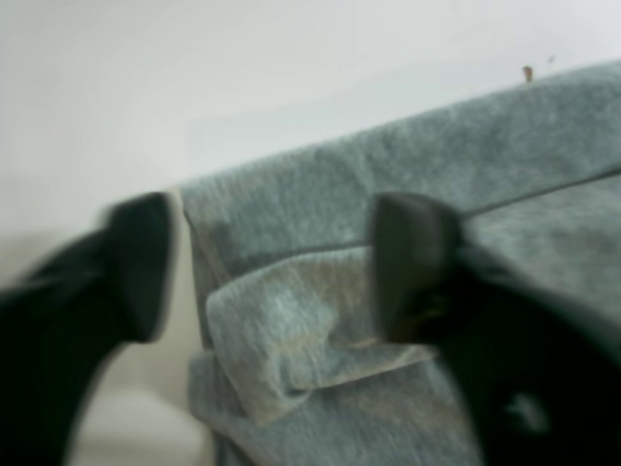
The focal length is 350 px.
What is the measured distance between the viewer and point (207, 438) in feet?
0.714

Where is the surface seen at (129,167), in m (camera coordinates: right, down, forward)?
(-0.110, -0.040, 0.204)

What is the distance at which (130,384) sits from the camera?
0.729 feet

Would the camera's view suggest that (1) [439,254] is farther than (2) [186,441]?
No

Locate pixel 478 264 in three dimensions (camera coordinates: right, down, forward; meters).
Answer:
(0.034, 0.006, 0.074)

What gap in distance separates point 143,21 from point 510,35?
0.623 ft

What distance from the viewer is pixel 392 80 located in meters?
0.178

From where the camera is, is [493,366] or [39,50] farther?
[39,50]

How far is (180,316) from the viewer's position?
210 millimetres

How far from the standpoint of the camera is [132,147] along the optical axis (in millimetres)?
202

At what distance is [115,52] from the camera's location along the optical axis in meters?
0.197

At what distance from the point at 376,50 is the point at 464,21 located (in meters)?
0.041

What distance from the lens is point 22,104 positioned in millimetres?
211

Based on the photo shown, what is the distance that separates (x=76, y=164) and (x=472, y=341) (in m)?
0.234

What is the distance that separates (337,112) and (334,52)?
1.21 inches

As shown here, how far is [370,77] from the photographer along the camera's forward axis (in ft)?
0.590

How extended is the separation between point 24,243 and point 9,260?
20 mm

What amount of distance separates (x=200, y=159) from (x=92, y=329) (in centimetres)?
14.0

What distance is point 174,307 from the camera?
0.209 m

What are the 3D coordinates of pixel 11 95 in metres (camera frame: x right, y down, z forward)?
(-0.194, -0.090, 0.212)
